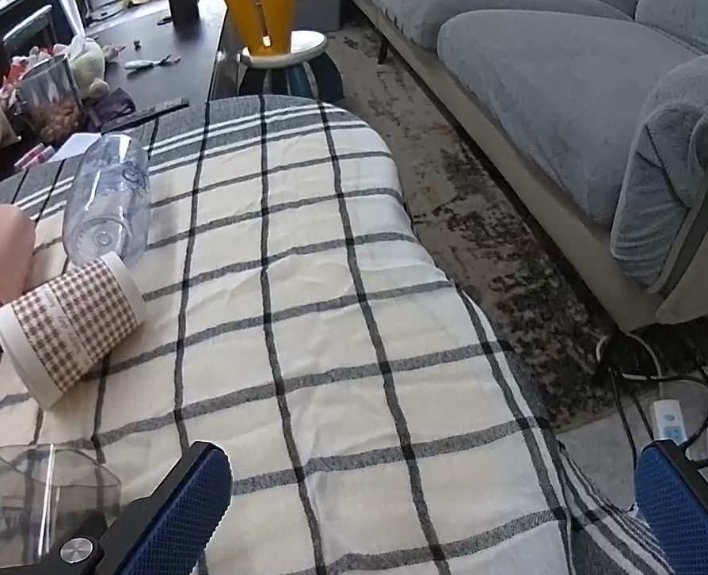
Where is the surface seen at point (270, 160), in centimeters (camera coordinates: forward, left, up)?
(42.6, 7.7, 11.3)

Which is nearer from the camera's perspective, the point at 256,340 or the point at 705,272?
the point at 256,340

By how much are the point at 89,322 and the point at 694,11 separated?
131.1 cm

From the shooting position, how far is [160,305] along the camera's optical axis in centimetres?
32.3

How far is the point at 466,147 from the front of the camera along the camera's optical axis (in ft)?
4.27

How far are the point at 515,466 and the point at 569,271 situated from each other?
0.83 metres

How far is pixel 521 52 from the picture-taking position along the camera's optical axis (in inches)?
30.59

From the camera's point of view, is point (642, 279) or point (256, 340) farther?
point (642, 279)

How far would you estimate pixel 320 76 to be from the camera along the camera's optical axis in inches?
57.66

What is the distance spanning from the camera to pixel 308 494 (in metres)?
0.23

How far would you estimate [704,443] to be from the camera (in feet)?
2.10

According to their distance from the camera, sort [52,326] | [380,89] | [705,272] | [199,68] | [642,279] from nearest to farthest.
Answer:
[52,326]
[705,272]
[642,279]
[199,68]
[380,89]

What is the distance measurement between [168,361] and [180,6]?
1.32 metres

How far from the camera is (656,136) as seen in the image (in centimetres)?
41.0

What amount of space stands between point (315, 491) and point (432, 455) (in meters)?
0.06

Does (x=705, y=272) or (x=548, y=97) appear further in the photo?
(x=548, y=97)

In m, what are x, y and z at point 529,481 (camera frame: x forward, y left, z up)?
(0.211, -0.082, -0.094)

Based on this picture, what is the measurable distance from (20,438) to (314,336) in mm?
216

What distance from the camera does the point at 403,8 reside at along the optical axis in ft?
3.85

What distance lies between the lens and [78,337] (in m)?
0.26

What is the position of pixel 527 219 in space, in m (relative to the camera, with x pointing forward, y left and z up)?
(1.071, -0.398, 0.160)

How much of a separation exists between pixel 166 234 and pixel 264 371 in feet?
0.55

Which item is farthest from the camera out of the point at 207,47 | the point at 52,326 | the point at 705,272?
the point at 207,47
